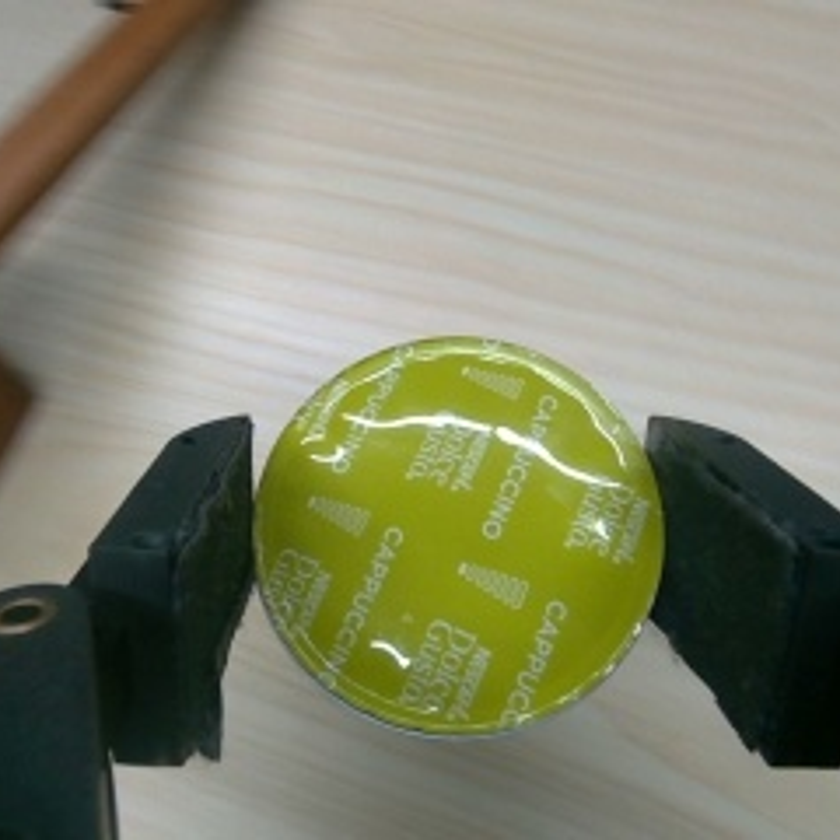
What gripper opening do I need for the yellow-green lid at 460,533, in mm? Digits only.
48
